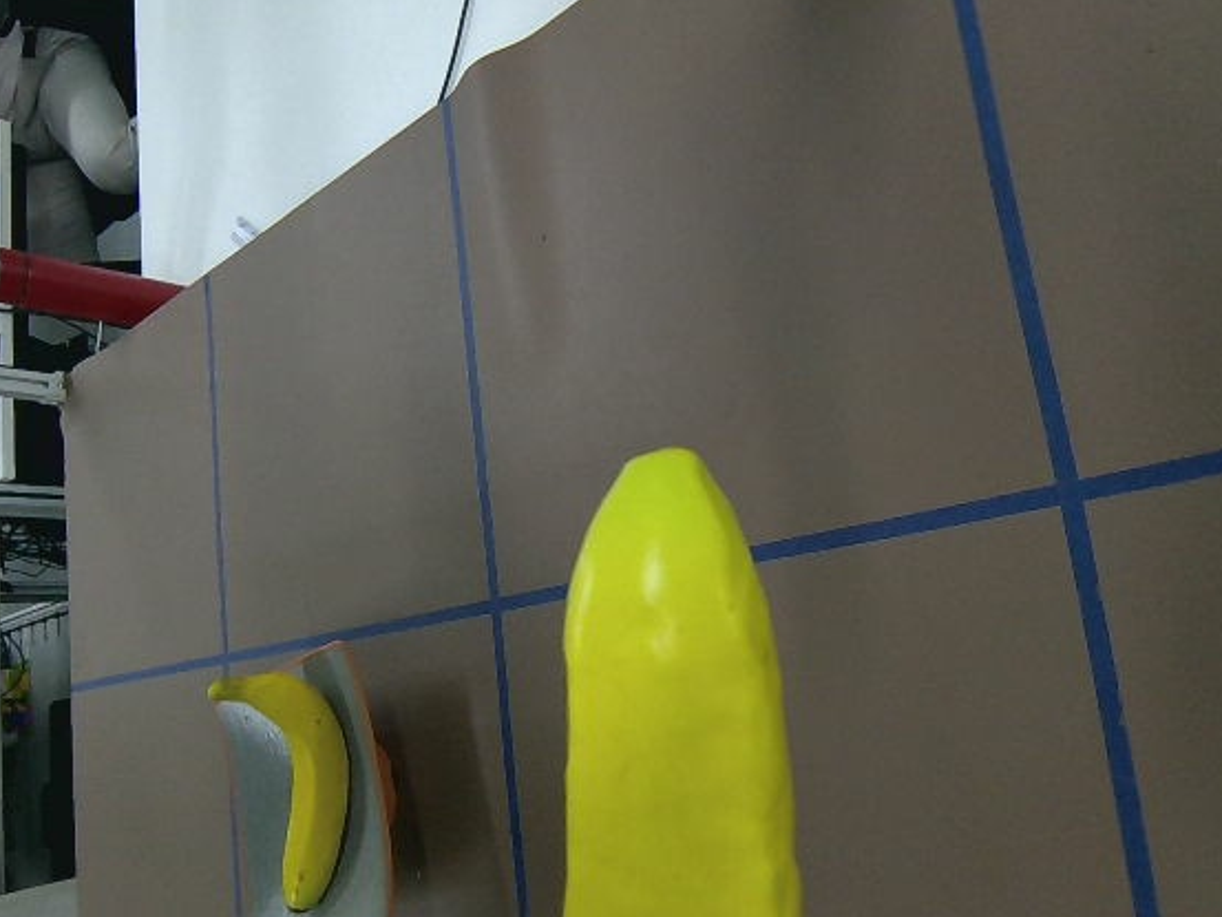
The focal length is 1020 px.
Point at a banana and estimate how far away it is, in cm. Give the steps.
Pixel: (288, 701)
Edge pixels: (262, 674), (333, 870)
Apparent span = sqrt((333 - 262)**2 + (870 - 674)**2) = 208 px
Actual span ~ 15.4 cm
Distance = focal length * actual span / apparent span = 1020 * 15.4 / 208 = 75.5 cm
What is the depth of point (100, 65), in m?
2.26
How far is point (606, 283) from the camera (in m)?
0.67
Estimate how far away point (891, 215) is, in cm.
53.2
